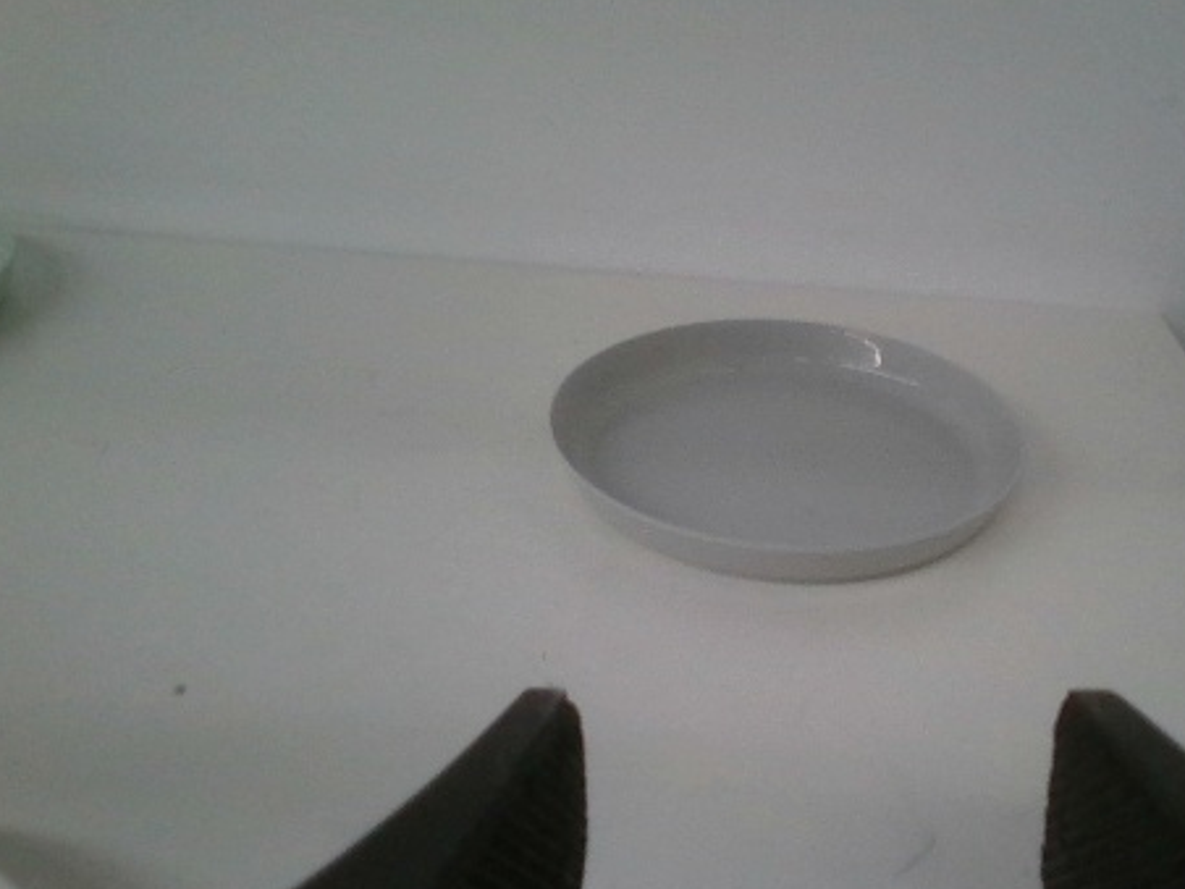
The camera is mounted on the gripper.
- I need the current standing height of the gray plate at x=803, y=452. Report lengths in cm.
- It's 1.7 centimeters tall.
